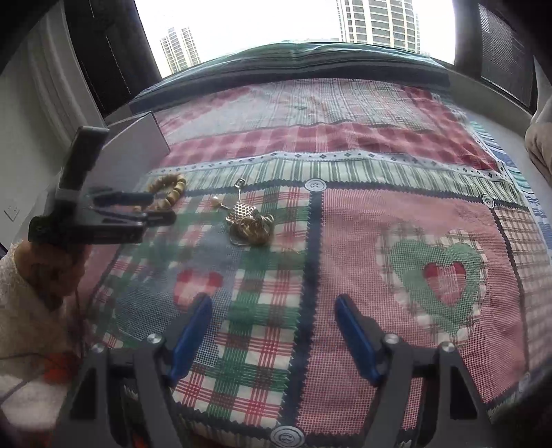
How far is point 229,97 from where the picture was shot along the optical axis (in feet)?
1.709

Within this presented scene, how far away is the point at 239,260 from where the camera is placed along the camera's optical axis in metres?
0.188

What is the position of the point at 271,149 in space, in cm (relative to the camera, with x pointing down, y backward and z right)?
(-12.9, -29.0, -0.1)

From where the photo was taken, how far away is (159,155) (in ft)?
1.166

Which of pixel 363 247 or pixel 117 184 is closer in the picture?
pixel 363 247

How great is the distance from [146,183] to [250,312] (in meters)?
0.299

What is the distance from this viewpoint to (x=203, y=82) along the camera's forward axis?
0.553 metres

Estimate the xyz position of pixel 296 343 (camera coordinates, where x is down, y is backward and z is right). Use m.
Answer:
(0.076, -0.138, 0.018)

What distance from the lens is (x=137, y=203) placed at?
243 millimetres

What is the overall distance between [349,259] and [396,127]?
282 millimetres

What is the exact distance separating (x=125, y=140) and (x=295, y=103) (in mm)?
355

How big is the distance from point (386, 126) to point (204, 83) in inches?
23.84

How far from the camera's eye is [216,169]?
29.1 centimetres

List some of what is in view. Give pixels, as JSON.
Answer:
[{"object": "bracelet", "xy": [167, 191]}]

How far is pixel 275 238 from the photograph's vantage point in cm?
19.4

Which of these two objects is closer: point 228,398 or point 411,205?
point 228,398

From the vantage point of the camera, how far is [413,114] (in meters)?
0.317

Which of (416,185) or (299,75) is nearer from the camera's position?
(416,185)
